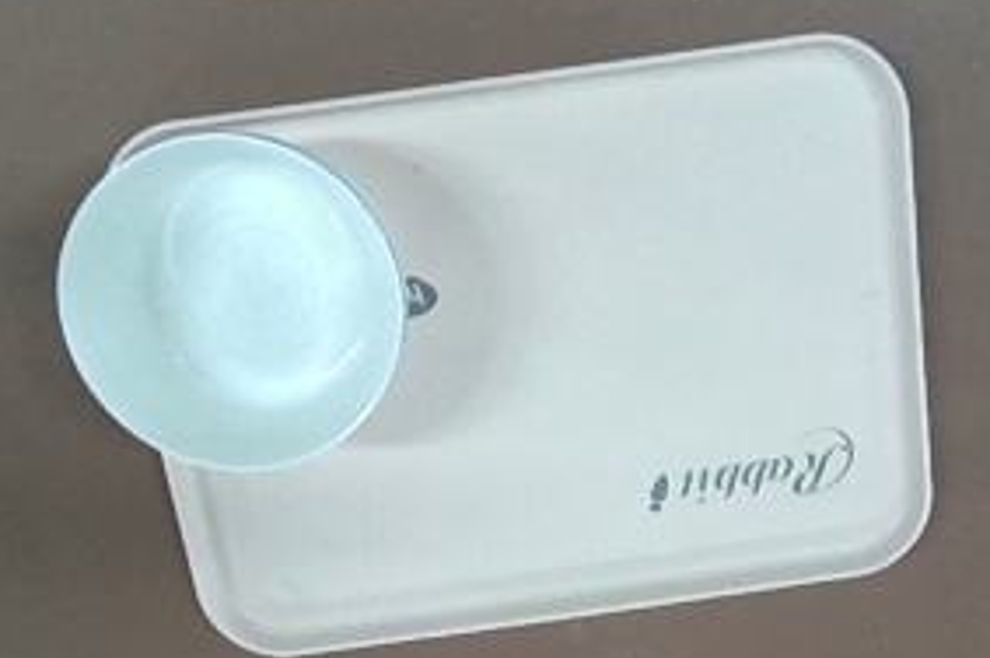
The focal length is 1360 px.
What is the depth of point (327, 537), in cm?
56.1
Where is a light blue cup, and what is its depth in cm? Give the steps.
Pixel: (232, 295)
Edges: (61, 272), (399, 329)
Span in pixels = sqrt((399 - 61)^2 + (329 - 272)^2) = 343 px
Real span: about 11.8 cm
Distance = focal length * real span / span in pixels = 1360 * 11.8 / 343 = 46.8 cm
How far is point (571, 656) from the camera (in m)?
0.586
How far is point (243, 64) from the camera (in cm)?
50.1
